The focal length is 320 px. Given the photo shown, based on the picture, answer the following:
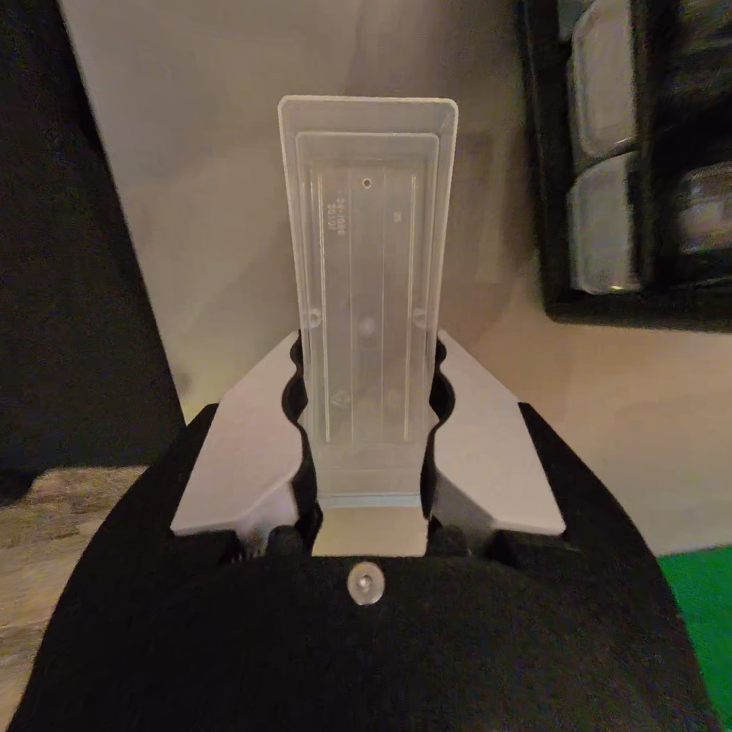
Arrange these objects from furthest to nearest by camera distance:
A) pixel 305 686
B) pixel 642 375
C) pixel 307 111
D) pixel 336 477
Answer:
pixel 642 375, pixel 336 477, pixel 307 111, pixel 305 686

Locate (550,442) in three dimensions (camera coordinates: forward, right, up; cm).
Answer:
(7.9, 4.6, -1.9)

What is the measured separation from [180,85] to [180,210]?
63 millimetres

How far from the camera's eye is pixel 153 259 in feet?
0.603

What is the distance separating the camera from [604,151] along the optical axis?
133 mm

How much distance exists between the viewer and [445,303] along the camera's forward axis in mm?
196

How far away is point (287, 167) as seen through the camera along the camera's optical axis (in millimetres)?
104

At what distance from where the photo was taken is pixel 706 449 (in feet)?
0.727

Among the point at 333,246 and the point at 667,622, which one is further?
the point at 333,246

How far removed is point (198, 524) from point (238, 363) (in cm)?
14.7

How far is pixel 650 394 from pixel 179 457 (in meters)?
0.273

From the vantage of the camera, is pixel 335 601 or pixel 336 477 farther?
pixel 336 477

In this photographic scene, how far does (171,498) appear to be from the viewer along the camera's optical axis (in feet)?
0.218

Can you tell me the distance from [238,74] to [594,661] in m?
0.252

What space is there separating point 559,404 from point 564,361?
2.9cm

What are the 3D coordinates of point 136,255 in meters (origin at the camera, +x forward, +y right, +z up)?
(0.184, -0.132, 0.064)

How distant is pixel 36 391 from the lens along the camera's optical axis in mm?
205

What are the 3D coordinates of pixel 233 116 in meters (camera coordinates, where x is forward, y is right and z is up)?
(0.172, -0.072, 0.136)

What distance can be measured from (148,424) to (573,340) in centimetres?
29.9

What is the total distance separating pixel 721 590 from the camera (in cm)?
19.8

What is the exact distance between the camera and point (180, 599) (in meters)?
0.048

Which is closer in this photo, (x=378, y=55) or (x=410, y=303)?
(x=410, y=303)

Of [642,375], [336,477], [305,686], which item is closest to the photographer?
[305,686]
